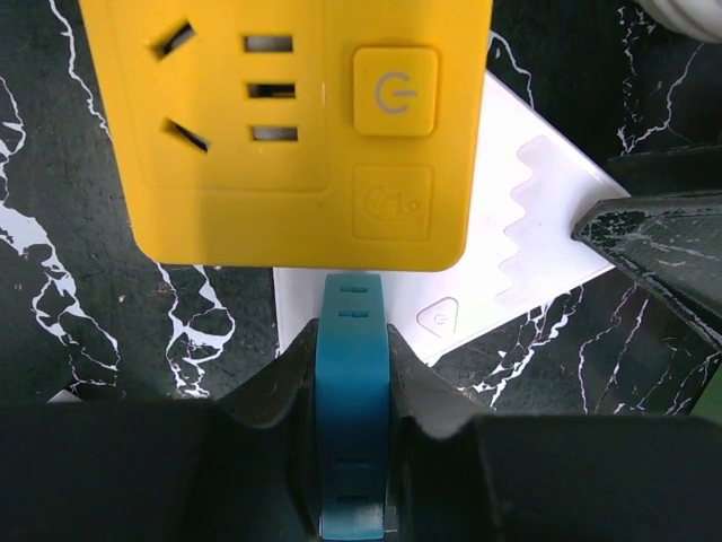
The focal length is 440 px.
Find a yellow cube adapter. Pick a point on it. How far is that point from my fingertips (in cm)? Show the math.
Where the fingertips would meet: pixel (356, 332), depth ≈ 14.9 cm
Yellow cube adapter: pixel (289, 132), depth ≈ 7.0 cm
Forward = object depth - fingertip depth = 7.0 - 14.9 = -7.9 cm
Right of the fingertips ≈ -1.0 cm
Down from the fingertips ≈ -4.2 cm
Straight-line distance = √(forward² + right² + down²) = √((-7.9)² + (-1.0)² + (-4.2)²) = 9.0 cm
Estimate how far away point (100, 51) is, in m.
0.065
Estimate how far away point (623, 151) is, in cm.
17.7
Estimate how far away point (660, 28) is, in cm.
15.8
